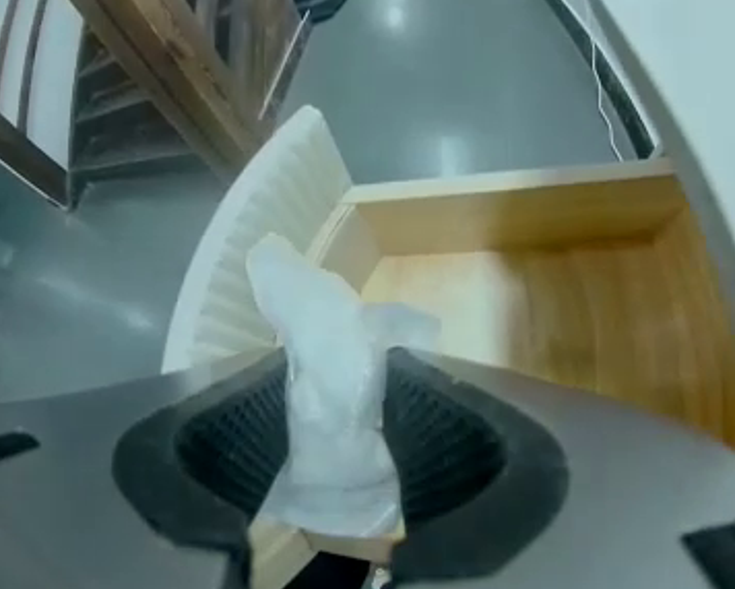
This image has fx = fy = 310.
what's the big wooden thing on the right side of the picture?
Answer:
an open drawer
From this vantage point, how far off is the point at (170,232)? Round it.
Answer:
Roughly 1.08 m from the viewpoint.
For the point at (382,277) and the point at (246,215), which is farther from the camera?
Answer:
That would be the point at (382,277).
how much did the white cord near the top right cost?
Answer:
i can't tell the cord's price from a photo.
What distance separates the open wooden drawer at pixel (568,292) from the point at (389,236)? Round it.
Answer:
Roughly 0.16 m.
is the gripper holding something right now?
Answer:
yes, it has something white between its fingers.
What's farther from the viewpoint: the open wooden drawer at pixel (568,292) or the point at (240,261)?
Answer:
the open wooden drawer at pixel (568,292)
